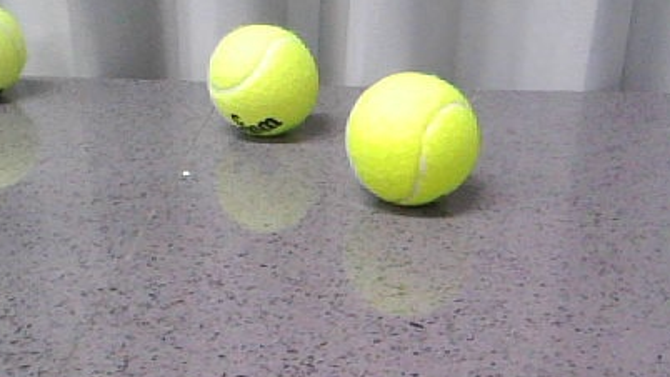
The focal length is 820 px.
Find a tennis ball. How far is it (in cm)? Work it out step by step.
Pixel: (264, 70)
Opposite edges: (207, 80), (317, 80)
Span in the image = 317 - 207 = 110 px
True span: about 6.7 cm
Depth = focal length * true span / span in the image = 820 * 6.7 / 110 = 49.9 cm
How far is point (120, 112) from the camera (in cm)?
55.3
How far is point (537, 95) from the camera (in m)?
0.64
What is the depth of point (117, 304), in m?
0.32
